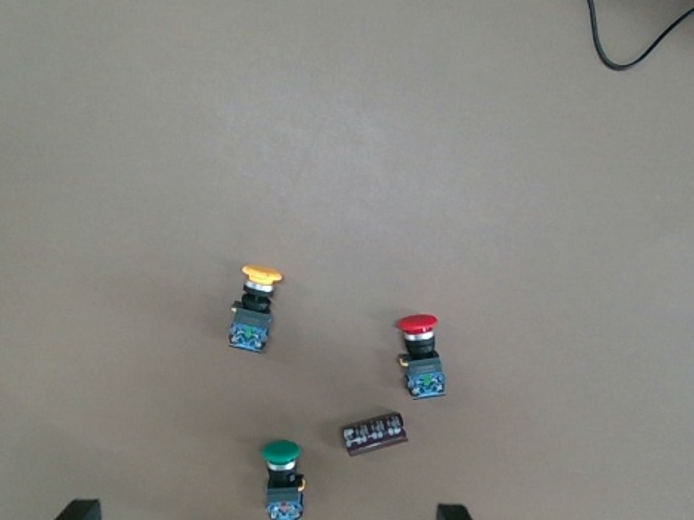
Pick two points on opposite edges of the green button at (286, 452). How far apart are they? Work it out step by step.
True size: about 3.7 cm
Edges: (263, 452), (300, 452)
Size in the image = 300 - 263 = 37 px
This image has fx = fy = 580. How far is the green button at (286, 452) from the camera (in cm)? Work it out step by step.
Depth = focal length * true size / size in the image = 580 * 3.7 / 37 = 58.0 cm
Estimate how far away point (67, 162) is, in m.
0.566
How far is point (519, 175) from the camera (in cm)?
55.7
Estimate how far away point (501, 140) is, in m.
0.553
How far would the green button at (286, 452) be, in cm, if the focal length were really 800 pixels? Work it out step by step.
Depth = focal length * true size / size in the image = 800 * 3.7 / 37 = 80.0 cm
